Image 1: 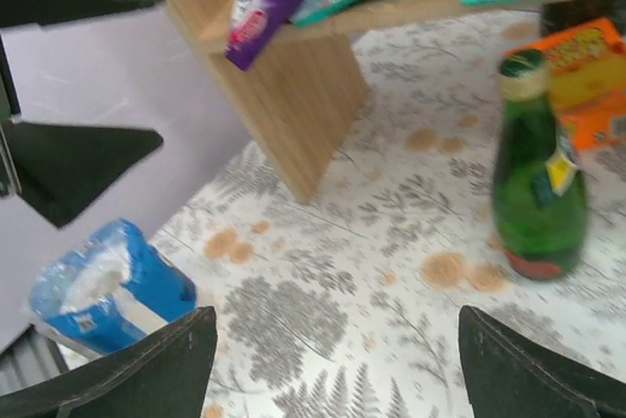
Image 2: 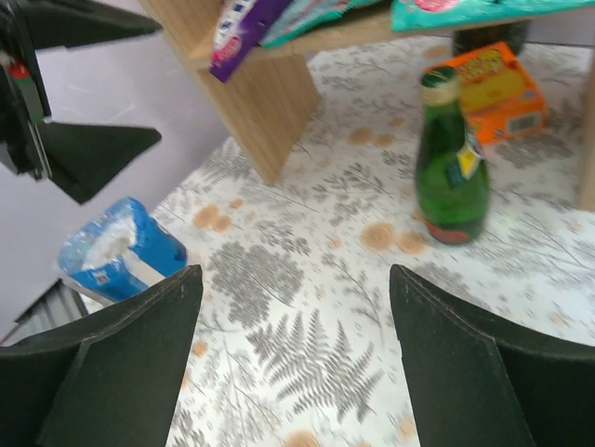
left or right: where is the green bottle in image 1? Right
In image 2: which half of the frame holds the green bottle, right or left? Right
